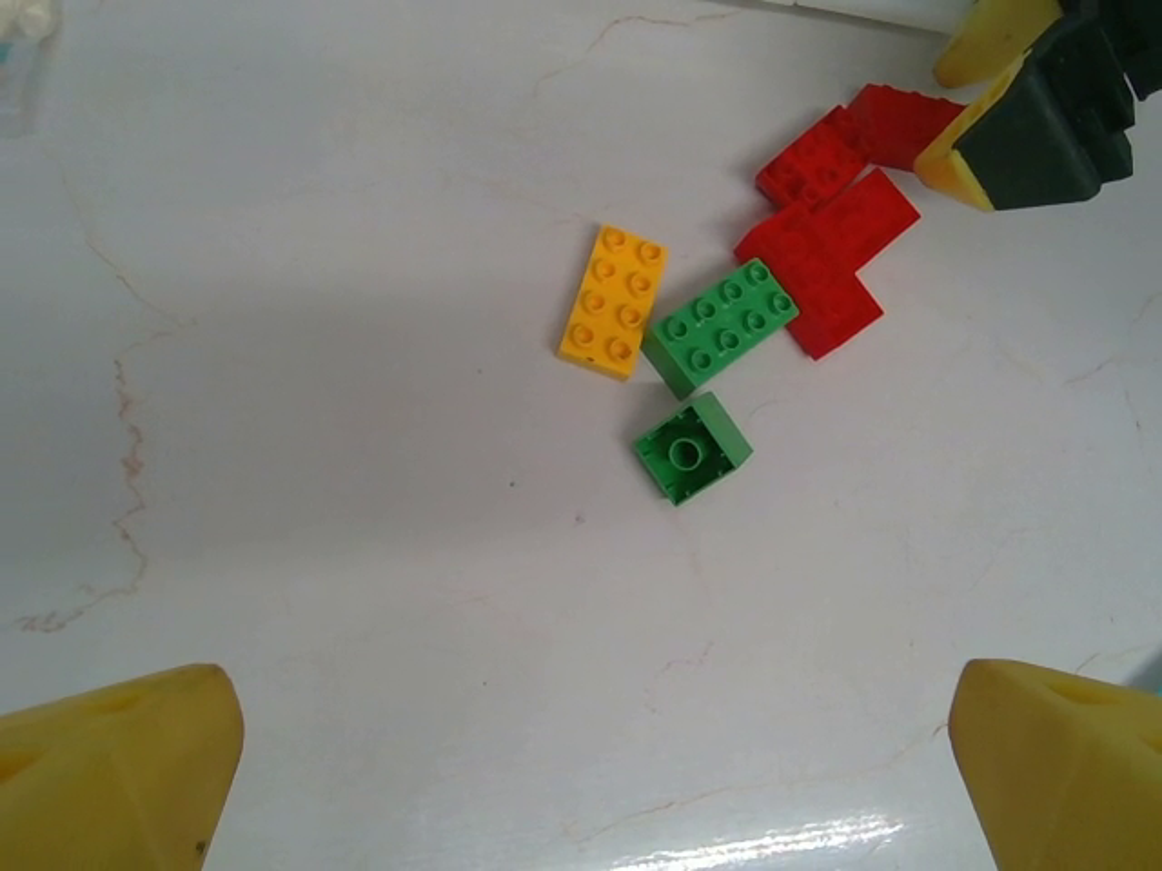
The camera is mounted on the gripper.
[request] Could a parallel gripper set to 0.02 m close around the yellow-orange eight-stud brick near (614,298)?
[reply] no
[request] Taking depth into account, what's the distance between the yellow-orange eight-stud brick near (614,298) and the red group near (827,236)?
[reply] 0.102 m
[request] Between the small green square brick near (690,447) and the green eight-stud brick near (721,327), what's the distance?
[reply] 0.054 m
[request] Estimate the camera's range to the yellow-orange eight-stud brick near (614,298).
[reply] 0.301 m
